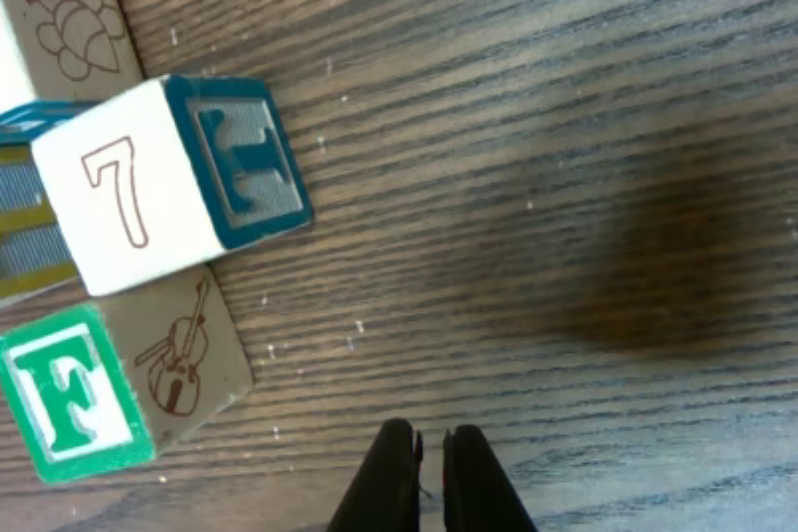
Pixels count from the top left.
is the letter block at [126, 366] thinner than 70 millimetres across
A) No
B) Yes
B
Camera distance of the letter block at [126, 366]?
A) 502 millimetres
B) 111 millimetres
C) 237 millimetres
B
